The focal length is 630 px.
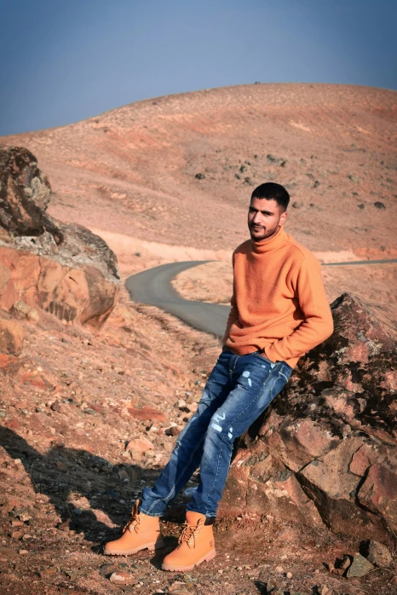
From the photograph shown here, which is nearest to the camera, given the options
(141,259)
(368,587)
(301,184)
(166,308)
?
(368,587)

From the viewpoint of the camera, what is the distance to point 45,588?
375 centimetres

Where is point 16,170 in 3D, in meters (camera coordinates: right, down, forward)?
(-3.78, -2.65, 13.06)

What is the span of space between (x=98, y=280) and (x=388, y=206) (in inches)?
2191

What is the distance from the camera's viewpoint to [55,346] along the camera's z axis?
35.8 ft

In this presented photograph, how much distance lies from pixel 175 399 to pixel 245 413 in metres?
6.48

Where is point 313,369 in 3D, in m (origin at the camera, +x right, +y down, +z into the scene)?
(0.94, 0.59, 5.19)

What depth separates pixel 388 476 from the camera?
4468 millimetres

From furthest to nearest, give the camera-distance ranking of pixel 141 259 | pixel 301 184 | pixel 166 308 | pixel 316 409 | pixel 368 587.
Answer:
pixel 301 184
pixel 141 259
pixel 166 308
pixel 316 409
pixel 368 587

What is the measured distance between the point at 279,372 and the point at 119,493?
2.43 m

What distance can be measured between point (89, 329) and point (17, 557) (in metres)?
9.07

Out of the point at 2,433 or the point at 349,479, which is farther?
the point at 2,433

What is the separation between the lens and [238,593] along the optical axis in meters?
4.05

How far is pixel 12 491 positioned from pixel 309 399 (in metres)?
2.63

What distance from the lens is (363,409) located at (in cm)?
489

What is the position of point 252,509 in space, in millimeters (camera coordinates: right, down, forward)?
(421, 1647, 4887)

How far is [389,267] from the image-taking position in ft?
118

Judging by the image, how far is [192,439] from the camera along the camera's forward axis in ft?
15.3

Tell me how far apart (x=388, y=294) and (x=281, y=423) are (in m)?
26.0

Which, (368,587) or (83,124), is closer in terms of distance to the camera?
(368,587)

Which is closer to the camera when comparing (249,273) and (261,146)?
(249,273)

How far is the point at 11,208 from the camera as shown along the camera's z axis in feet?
41.0

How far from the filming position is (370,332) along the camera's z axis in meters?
5.18
